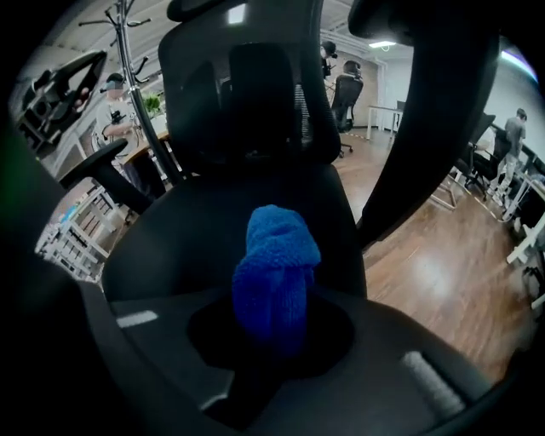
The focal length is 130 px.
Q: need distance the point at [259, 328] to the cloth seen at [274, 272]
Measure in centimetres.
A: 3.7 centimetres
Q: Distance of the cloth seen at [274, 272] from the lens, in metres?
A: 0.065 metres
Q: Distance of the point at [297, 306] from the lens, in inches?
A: 2.5 inches
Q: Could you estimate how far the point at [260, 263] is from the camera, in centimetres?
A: 6.6 centimetres
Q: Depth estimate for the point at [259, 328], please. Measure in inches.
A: 2.4 inches
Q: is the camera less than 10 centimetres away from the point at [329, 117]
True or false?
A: false
